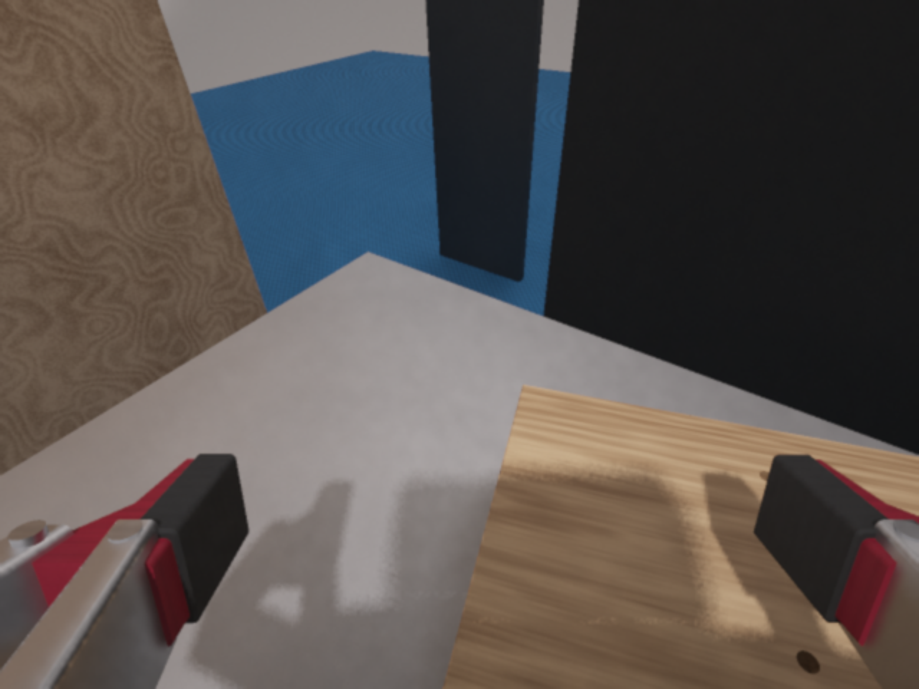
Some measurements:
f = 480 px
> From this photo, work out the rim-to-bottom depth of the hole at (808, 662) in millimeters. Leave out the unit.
4
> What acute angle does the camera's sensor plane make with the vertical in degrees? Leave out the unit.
40
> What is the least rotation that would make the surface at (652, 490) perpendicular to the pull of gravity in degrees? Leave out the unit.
0
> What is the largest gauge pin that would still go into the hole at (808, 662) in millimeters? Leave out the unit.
5
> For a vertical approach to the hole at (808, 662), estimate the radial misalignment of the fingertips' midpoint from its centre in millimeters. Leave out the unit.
73
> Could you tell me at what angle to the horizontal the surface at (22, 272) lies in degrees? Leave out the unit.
90
